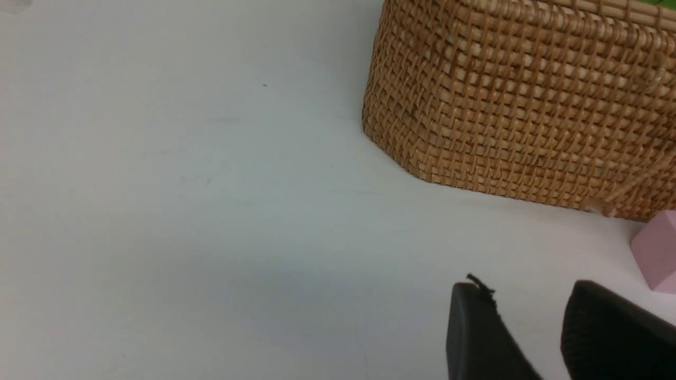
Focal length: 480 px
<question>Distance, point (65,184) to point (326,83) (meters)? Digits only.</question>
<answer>0.192</answer>
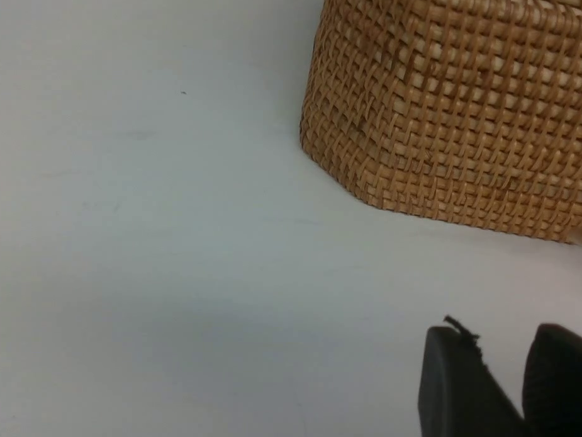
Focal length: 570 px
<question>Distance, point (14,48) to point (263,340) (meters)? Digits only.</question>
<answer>0.252</answer>
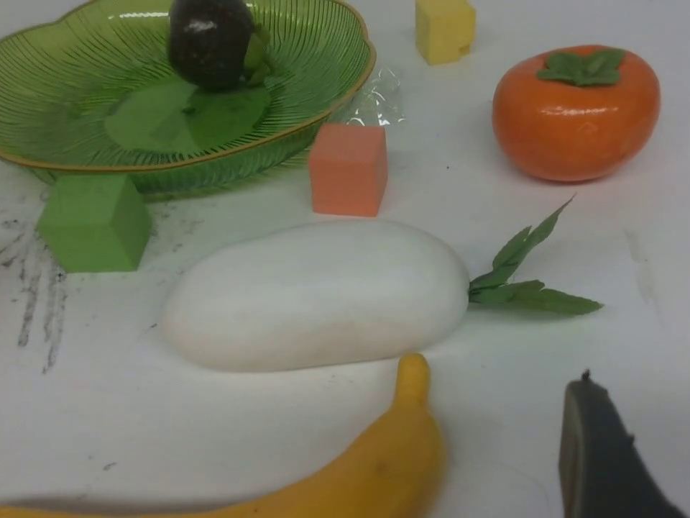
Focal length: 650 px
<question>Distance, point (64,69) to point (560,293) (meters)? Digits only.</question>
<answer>0.362</answer>
